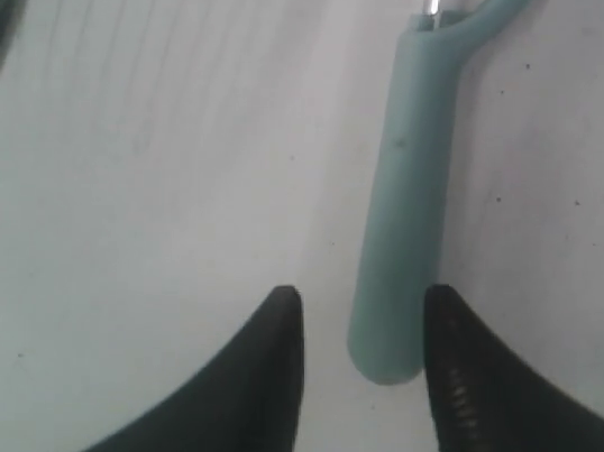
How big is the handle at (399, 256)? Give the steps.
True size ≈ 10.0 cm
Endpoints: (380, 383), (433, 43)
Apparent size = √((433 − 380)² + (383 − 43)²) = 344 px
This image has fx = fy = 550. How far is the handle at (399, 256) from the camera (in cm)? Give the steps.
Distance = focal length × true size / apparent size = 550 × 10.0 / 344 = 16.0 cm
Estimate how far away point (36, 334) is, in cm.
16.7
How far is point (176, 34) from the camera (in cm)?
14.8
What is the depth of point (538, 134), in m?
0.159
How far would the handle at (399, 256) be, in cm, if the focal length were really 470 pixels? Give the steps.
Distance = focal length × true size / apparent size = 470 × 10.0 / 344 = 13.7 cm
